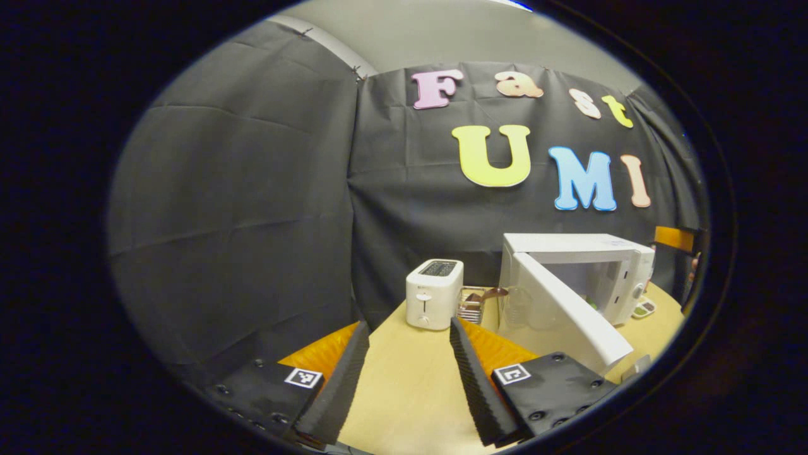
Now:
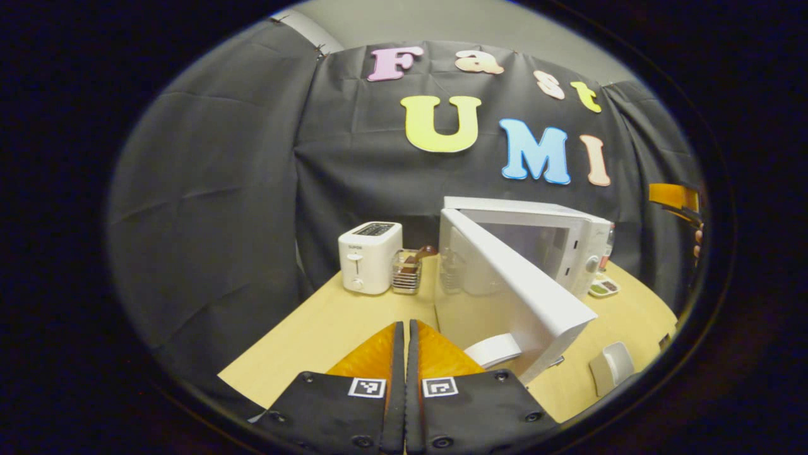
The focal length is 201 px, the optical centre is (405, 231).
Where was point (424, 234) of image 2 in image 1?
[482, 269]
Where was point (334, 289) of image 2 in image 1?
[396, 324]
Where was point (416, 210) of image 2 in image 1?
[474, 246]
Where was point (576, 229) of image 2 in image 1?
[627, 261]
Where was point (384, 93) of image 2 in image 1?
[433, 122]
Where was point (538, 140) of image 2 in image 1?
[585, 167]
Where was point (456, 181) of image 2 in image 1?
[512, 215]
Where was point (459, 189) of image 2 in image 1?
[515, 224]
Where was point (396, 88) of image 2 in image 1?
[444, 117]
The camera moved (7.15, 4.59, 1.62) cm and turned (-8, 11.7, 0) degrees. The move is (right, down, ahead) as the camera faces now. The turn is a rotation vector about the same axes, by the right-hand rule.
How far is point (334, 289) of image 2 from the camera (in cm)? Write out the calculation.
Match in image 1: (396, 324)
Lens distortion: too large to triangulate
Depth: about 55.6 cm
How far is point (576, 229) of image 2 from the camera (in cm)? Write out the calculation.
Match in image 1: (627, 261)
Lens distortion: too large to triangulate
Depth: about 35.6 cm
